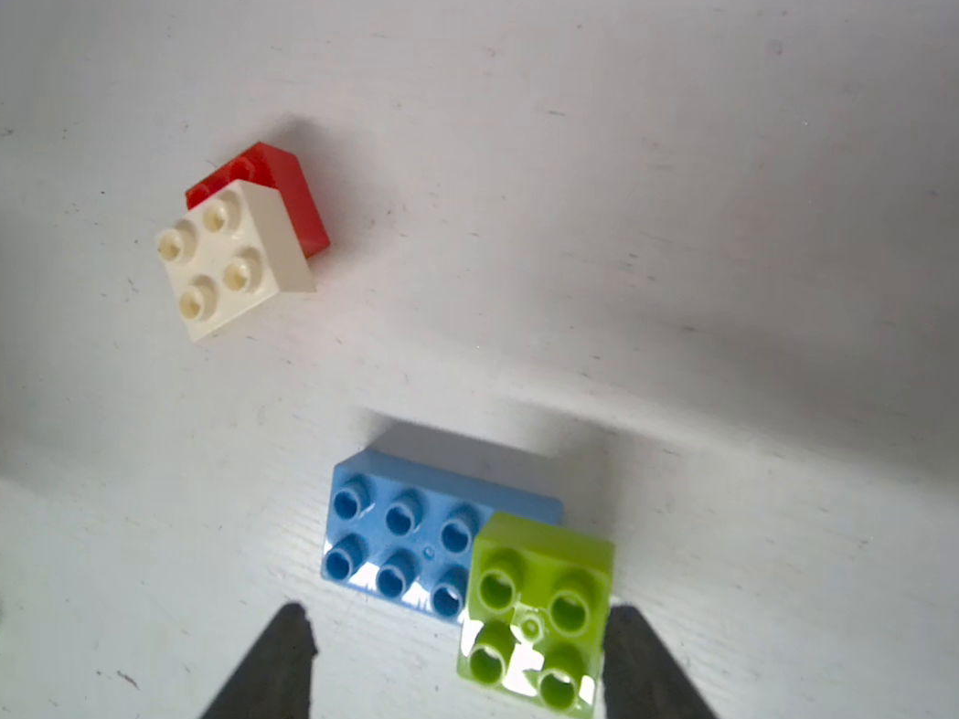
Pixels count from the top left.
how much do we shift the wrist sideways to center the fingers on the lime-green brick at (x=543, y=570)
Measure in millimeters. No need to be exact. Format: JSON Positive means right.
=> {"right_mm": 22}
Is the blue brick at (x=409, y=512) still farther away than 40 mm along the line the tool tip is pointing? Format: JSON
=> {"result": true}
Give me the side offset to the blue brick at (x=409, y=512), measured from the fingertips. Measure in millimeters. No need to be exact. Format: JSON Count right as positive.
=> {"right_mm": -10}
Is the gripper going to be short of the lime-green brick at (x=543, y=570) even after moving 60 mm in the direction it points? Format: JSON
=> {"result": false}
